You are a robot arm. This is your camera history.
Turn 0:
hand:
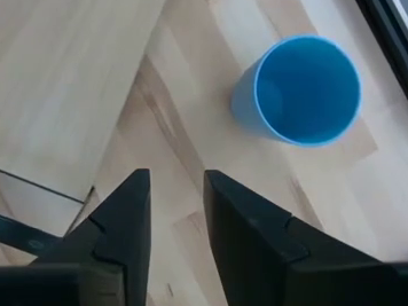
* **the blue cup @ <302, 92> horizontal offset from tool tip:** right: 0.123 meters
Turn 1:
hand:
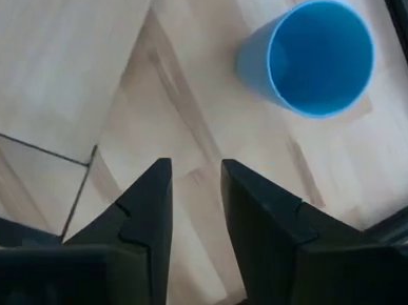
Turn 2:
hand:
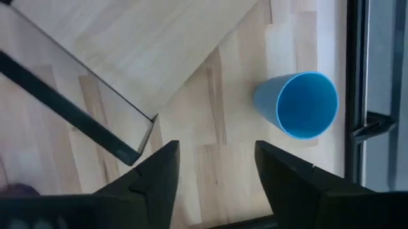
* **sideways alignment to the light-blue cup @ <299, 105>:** right: 0.128 meters
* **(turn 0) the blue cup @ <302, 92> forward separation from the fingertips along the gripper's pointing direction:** 0.223 meters
